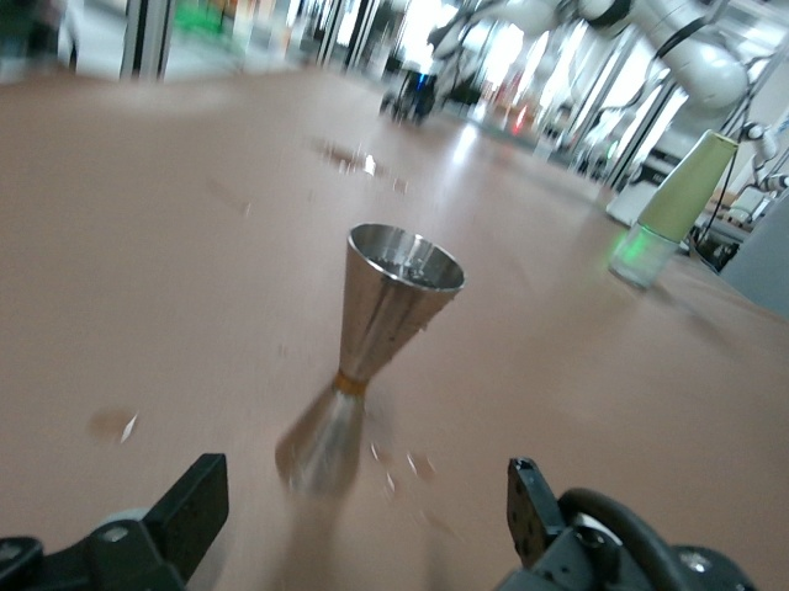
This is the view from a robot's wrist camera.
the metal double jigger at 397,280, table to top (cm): 11
